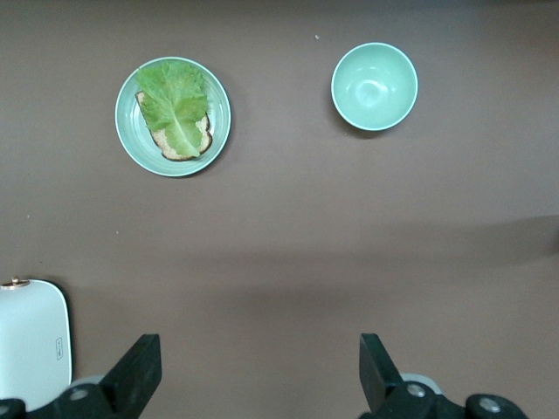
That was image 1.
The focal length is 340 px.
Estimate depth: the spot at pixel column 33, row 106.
60.4 cm

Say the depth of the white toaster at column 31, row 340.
54.3 cm

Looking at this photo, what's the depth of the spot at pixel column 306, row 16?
57.3 cm

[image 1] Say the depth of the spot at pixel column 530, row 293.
60.0 cm

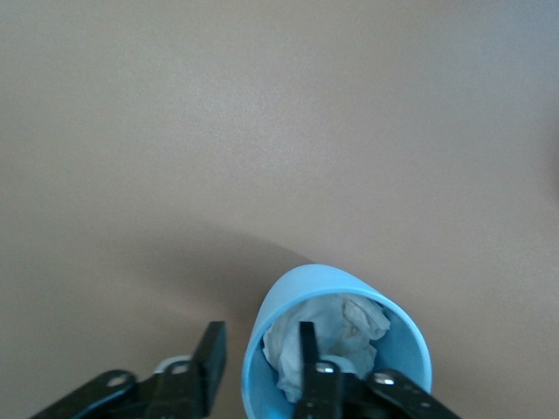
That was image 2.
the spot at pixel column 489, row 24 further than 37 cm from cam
No

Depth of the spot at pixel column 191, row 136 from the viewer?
23.2 cm

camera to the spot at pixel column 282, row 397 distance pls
17.3 cm

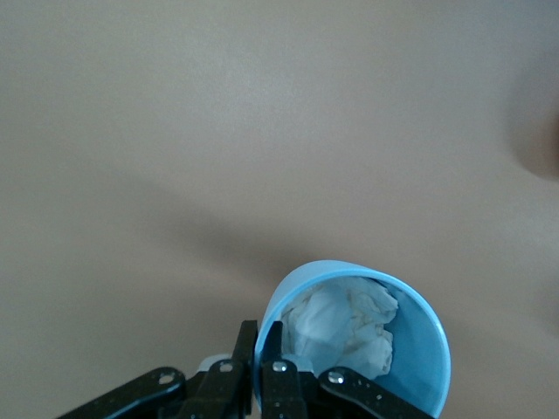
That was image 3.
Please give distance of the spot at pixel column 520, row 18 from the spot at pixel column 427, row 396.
35.5 cm

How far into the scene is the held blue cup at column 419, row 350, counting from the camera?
15.4 cm

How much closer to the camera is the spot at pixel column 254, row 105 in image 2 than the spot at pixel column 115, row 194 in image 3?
10.1 cm

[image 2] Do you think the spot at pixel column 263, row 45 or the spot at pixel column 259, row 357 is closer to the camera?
The spot at pixel column 259, row 357

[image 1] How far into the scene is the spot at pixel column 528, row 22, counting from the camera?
55.9 cm

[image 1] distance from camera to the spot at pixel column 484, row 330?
60.9 cm

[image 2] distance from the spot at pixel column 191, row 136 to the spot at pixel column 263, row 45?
8.0 cm

